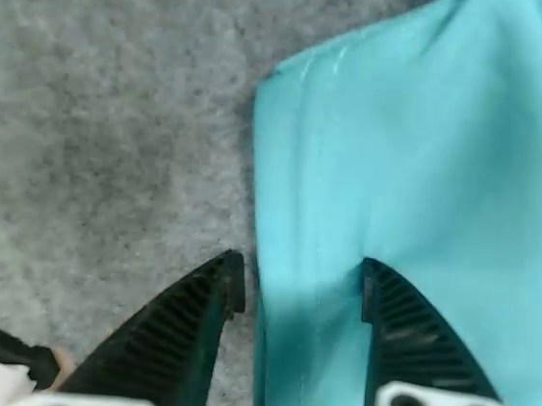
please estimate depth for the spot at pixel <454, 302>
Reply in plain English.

Estimated at 118 mm.

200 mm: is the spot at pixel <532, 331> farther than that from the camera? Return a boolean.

false

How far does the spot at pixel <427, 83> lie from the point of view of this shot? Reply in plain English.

It's roughly 93 mm from the lens.

